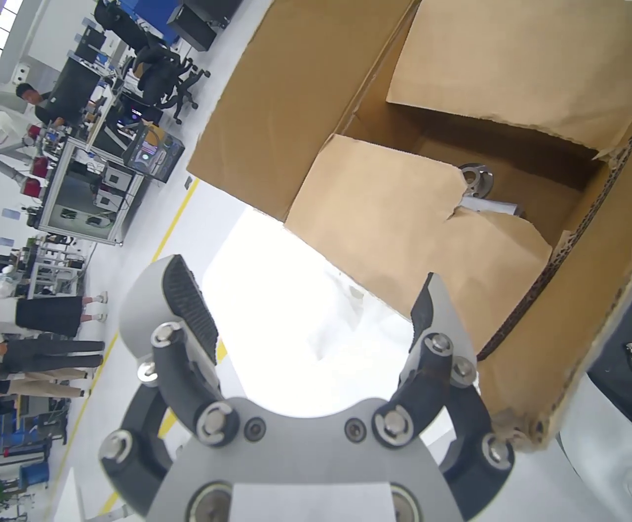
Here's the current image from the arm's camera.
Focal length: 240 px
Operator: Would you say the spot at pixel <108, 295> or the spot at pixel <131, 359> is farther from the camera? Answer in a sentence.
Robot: From the camera's viewpoint, the farther of the spot at pixel <108, 295> and the spot at pixel <131, 359> is the spot at pixel <108, 295>.
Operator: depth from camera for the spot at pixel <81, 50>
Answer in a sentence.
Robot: The spot at pixel <81, 50> lies at roughly 3.15 metres from the camera.
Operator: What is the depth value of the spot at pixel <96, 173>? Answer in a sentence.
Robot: Relative to the camera, the spot at pixel <96, 173> sits at a depth of 2.87 metres.
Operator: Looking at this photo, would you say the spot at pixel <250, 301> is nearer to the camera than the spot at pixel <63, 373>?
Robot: Yes.
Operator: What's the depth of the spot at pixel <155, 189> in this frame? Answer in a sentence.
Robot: The depth of the spot at pixel <155, 189> is 2.72 metres.
